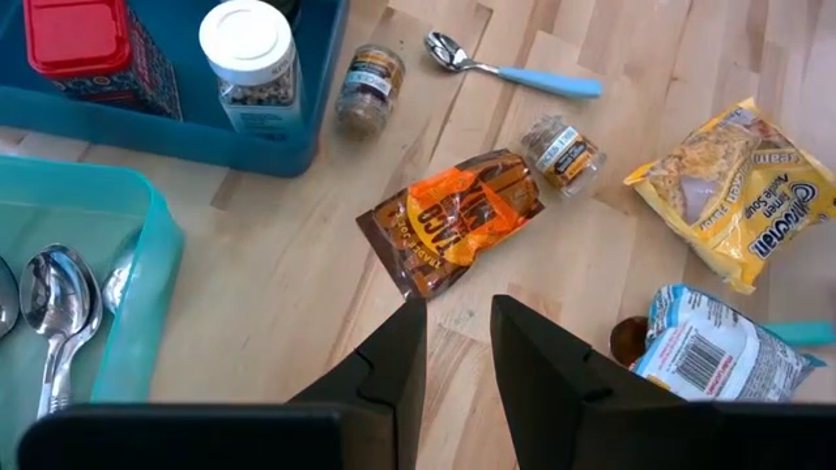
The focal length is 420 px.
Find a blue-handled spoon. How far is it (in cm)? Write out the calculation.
Pixel: (570, 86)
Opposite edges: (426, 46), (597, 97)
Apparent size = sqrt((597 - 426)**2 + (97 - 46)**2) = 178 px
Physical size ~ 15.0 cm
Depth = focal length * physical size / apparent size = 420 * 15.0 / 178 = 35.4 cm
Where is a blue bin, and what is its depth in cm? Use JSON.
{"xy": [201, 139], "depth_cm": 25.6}
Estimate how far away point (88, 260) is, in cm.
26.9
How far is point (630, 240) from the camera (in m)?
0.336
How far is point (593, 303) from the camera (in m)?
0.316
